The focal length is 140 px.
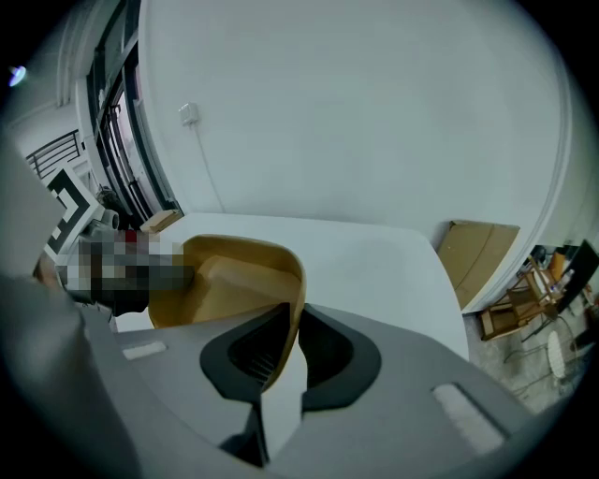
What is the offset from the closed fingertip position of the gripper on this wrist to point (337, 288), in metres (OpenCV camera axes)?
(0.076, 0.040, 0.136)

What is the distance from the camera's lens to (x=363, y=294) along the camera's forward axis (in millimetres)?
221

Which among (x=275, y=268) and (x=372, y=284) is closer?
(x=275, y=268)

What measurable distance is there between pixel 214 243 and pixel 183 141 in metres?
0.719

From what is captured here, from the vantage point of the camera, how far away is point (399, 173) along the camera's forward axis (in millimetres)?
375

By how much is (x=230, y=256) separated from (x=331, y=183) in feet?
1.372

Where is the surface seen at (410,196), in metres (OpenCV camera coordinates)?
(0.384, -0.140, 0.406)

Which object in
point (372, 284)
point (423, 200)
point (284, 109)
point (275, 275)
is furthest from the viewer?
point (423, 200)

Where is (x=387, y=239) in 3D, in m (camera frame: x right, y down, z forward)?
(0.217, 0.007, 0.318)

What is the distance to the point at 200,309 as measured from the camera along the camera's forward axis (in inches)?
5.60

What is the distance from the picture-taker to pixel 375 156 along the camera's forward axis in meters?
0.370

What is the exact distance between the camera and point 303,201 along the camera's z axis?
21.06 inches

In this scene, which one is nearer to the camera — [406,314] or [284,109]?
[406,314]

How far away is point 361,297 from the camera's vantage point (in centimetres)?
21.7

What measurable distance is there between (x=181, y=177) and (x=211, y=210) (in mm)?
265

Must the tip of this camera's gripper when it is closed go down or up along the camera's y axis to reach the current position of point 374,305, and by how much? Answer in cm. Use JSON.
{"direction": "down", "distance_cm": 5.7}

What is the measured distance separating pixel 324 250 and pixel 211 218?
1.805 feet

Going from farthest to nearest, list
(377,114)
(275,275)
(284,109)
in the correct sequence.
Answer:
(284,109), (377,114), (275,275)

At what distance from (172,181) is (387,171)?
1046mm

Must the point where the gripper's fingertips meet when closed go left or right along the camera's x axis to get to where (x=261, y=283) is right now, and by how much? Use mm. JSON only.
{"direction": "left", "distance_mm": 32}

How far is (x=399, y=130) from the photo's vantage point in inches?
11.82

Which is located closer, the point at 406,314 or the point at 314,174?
the point at 406,314

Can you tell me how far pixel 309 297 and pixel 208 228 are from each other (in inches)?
19.40

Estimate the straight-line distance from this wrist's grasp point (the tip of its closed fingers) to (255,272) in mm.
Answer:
59

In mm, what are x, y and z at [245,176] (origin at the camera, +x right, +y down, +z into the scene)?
(-218, -248, 529)

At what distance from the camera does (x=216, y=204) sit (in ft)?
2.169

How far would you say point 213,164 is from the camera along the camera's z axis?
0.526m
